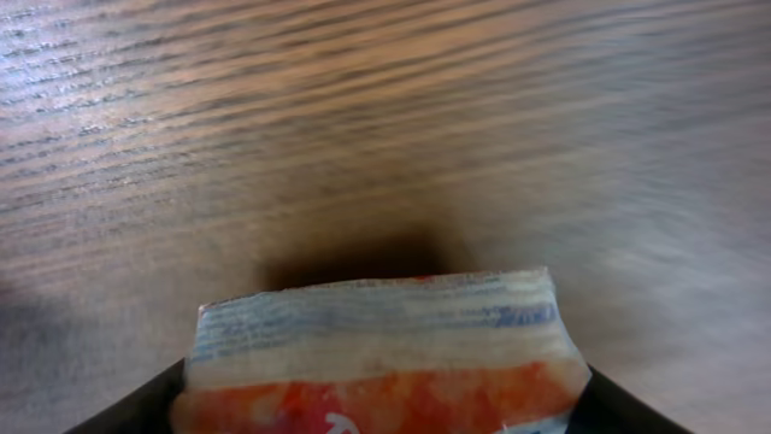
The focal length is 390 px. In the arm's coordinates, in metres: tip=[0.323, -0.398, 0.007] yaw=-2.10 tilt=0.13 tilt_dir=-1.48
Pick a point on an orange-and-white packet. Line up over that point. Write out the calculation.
Orange-and-white packet: at (380, 350)
Going straight down, the gripper lands at: (377, 321)
Error right in the image ≈ -0.003 m
Error up in the image ≈ 0.020 m (as if seen from straight overhead; perspective puts the point's pixel below the landing spot)
Image right, in the arm's axes = (cos(yaw), sin(yaw)) = (cos(-2.10), sin(-2.10)) = (-0.505, -0.863)
Image up, in the arm's axes = (-sin(yaw), cos(yaw)) = (0.863, -0.505)
Move = error right · image right + error up · image up = -0.003 · (-0.505, -0.863) + 0.020 · (0.863, -0.505) = (0.019, -0.008) m
Goal = tip + move = (0.323, -0.398) + (0.019, -0.008) = (0.342, -0.406) m
Length of the move = √(0.019² + (-0.008)²) = 0.021 m
Lined up before the move (within 0.02 m)? 0.021 ≥ 0.02, so no
